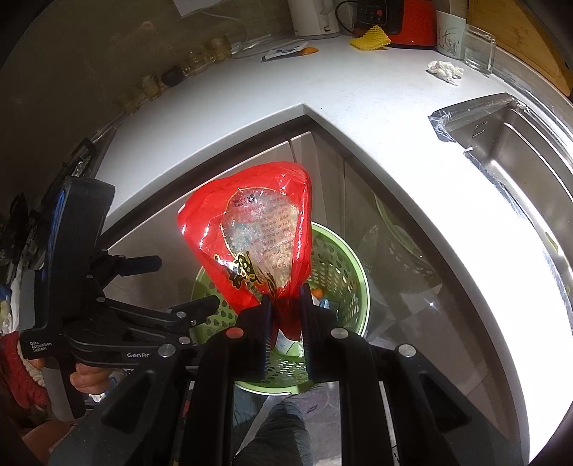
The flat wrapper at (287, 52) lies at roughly 37.9 cm from the camera.
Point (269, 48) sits 48.6 cm from the camera.
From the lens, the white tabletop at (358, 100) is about 22.7 cm away.
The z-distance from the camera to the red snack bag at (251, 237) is 11.7 cm.
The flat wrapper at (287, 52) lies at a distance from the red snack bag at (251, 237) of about 49.9 cm.
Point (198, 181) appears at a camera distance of 29.0 cm.
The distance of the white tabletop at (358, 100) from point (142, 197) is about 30.8 cm.
